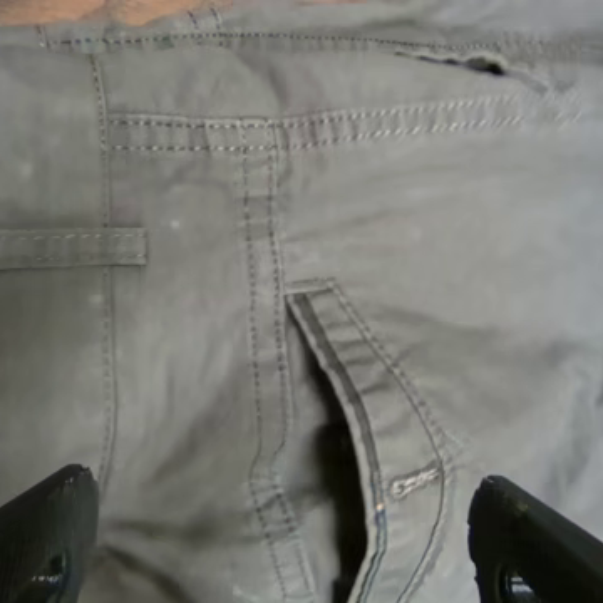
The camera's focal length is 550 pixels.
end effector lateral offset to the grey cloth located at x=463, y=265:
75 millimetres right.
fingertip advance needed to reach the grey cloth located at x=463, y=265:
146 millimetres.
